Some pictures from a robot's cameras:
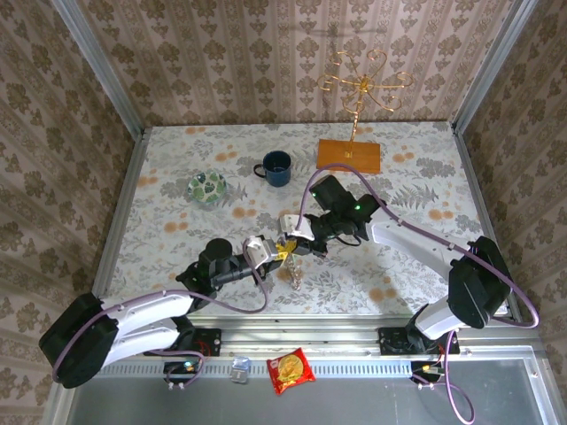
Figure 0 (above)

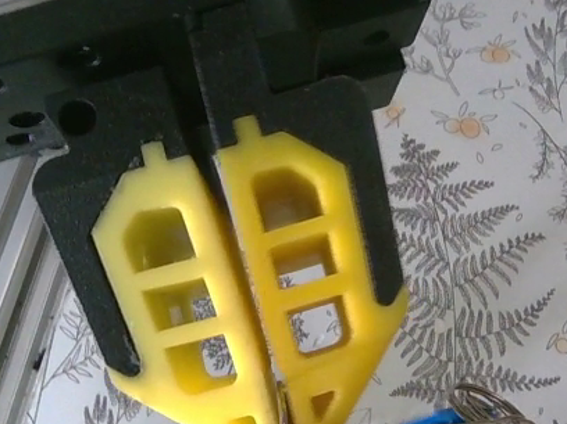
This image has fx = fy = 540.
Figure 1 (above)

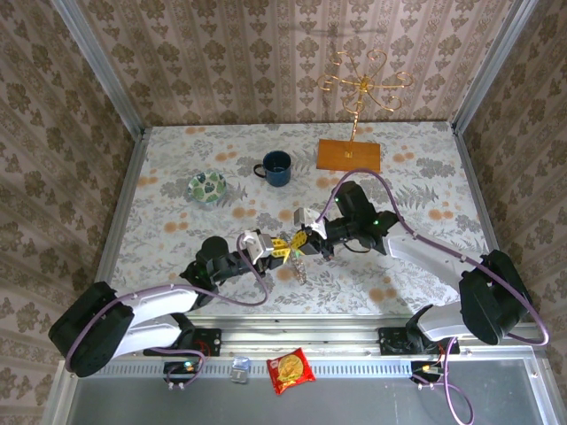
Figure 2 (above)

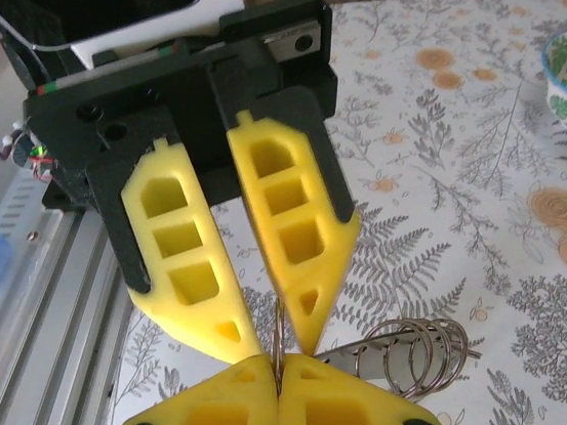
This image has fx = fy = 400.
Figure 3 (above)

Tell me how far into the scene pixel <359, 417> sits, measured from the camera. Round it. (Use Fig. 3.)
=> 3 in
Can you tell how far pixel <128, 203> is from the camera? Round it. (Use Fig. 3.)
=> 4 in
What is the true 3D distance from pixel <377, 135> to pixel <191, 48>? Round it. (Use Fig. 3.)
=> 11 in
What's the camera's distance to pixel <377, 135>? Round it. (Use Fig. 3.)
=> 15 in
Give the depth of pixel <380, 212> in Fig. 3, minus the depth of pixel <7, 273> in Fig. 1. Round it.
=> 2 in
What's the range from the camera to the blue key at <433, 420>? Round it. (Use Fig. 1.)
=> 9 in
